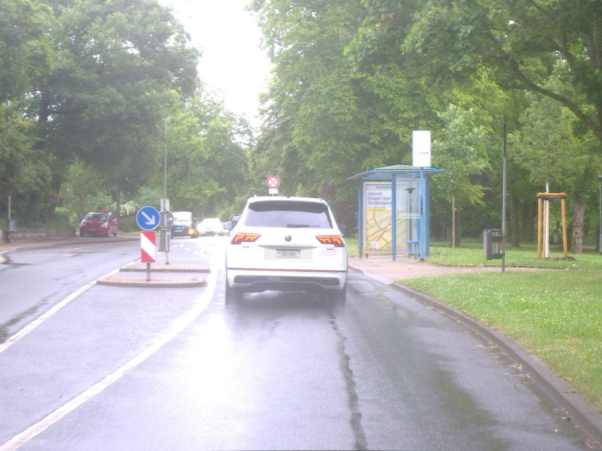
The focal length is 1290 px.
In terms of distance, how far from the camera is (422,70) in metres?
24.2

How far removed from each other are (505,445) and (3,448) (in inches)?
125

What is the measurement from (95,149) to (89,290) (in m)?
54.1

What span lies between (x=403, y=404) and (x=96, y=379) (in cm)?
273

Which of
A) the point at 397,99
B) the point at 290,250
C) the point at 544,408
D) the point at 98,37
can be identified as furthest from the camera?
the point at 98,37

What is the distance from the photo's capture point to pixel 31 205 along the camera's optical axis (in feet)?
198

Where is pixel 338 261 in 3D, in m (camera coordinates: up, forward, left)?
(-0.50, 18.15, -0.53)

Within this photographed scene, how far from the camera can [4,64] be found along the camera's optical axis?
98.2 feet

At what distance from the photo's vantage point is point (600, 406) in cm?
940

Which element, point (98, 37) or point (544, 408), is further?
point (98, 37)

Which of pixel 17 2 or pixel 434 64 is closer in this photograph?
pixel 434 64

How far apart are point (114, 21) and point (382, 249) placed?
3544 centimetres

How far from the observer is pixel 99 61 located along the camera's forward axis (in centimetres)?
6672

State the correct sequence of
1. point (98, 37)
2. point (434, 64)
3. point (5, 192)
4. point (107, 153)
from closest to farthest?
point (434, 64) → point (5, 192) → point (98, 37) → point (107, 153)

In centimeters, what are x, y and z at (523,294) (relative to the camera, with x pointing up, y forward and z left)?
(-107, 2009, -347)

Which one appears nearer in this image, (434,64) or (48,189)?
(434,64)

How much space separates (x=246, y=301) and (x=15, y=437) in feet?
33.8

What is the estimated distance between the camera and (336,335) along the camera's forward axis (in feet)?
50.3

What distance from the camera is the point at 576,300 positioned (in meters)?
19.3

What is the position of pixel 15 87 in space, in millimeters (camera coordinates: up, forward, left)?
(3335, 31232, 6909)

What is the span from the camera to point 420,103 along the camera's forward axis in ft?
157

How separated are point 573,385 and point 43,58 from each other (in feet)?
79.4

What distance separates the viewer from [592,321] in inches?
611
